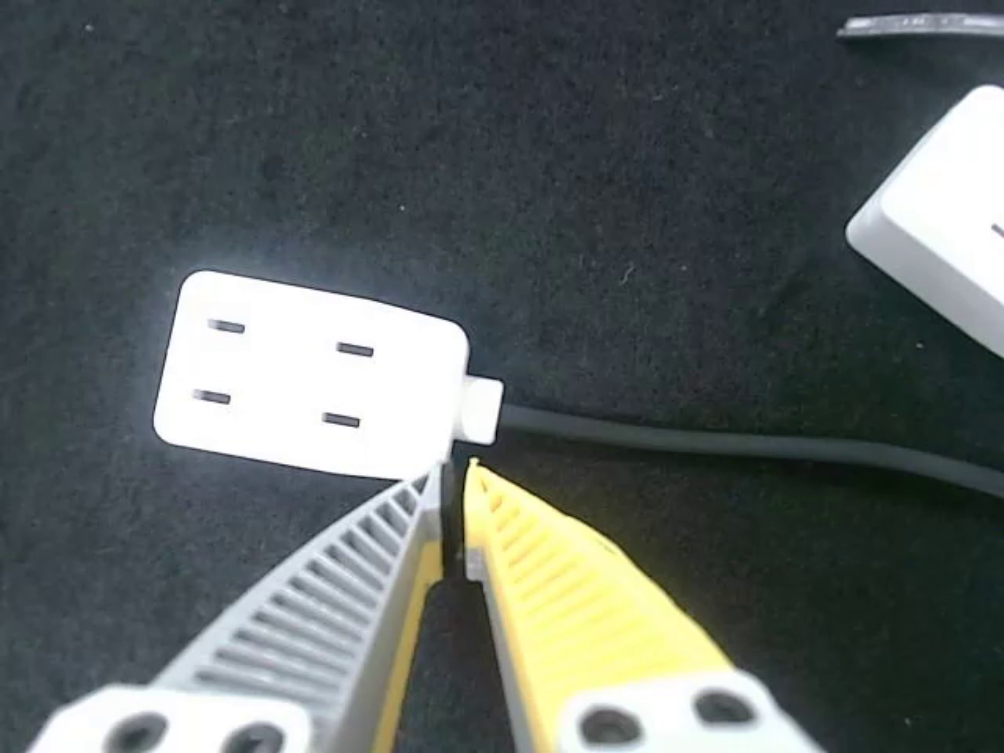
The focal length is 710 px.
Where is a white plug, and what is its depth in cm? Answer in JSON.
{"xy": [287, 375], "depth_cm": 12.5}
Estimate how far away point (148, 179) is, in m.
0.139
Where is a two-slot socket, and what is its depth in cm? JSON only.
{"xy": [221, 325], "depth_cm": 12.7}
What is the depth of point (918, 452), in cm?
13.3
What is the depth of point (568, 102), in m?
0.139
